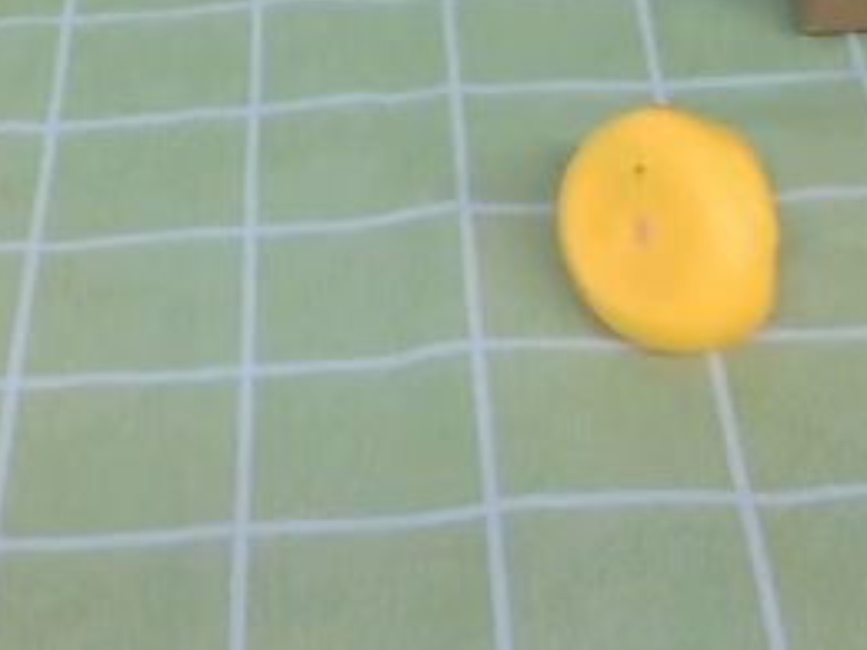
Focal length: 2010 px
The breadth of the yellow duck is about 2 inches.
